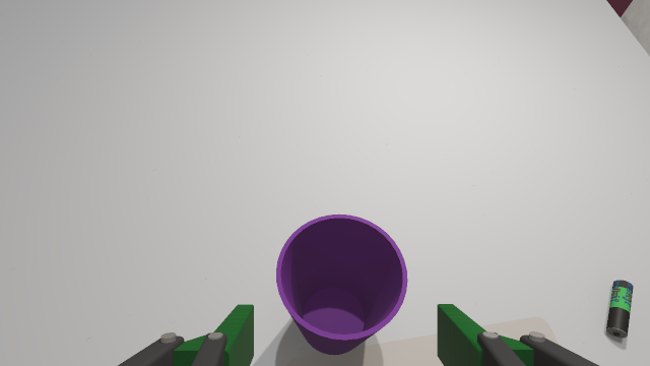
Along where the gripper points, the separation between its tips and the battery is 15.9 cm.
Pixel [269, 114] lies roughly 34.8 cm from the fingertips.
In this camera frame, the fingers aim at pixel [453, 164] once they move up.
Compared with the jaws, the battery is off to the right.
